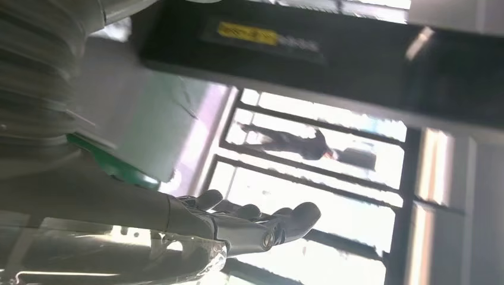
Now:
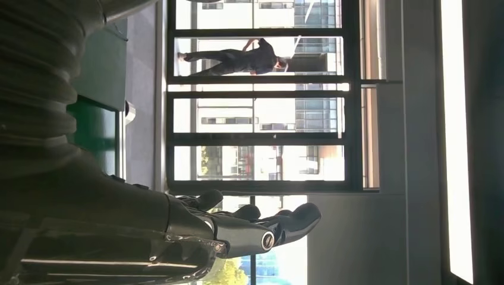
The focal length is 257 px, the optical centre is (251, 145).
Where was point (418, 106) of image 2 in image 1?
[485, 247]
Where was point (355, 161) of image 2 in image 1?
out of view
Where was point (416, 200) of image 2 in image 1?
out of view
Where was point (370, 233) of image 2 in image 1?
out of view
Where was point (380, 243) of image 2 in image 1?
out of view
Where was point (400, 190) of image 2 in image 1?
out of view
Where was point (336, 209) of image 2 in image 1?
out of view
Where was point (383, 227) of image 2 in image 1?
out of view
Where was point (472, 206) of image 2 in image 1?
out of view
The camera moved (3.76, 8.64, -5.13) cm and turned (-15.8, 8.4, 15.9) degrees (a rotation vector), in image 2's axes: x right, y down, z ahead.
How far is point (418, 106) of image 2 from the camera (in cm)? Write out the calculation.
Match in image 1: (485, 247)
Lens distortion: small
With the camera's turn undone = (485, 247) rotated by (15.8, -8.4, -15.9) degrees = (425, 113)
Parallax in x = 425 - 418 = 7 px, too small to triangulate
Depth by eye ~ 254.7 cm
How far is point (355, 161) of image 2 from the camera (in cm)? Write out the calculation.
Match in image 1: out of view, so can't triangulate
Depth by eye ~ 284.5 cm
